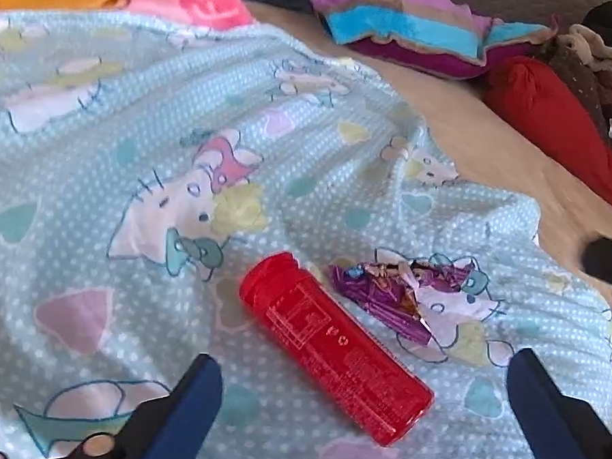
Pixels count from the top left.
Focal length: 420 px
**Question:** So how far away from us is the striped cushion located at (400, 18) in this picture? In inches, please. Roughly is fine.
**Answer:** Depth: 24 inches.

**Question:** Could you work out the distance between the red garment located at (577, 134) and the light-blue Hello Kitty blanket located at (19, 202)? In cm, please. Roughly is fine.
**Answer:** Around 84 centimeters, point to point.

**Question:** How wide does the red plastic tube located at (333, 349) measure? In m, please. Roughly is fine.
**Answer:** My estimate is 0.03 meters.

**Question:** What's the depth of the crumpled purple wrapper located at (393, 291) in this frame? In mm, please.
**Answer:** Somewhere near 226 millimeters.

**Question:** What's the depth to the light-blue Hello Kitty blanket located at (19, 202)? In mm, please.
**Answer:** About 155 millimeters from the camera.

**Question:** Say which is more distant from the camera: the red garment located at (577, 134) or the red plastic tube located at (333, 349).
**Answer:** The red garment, it's more distant.

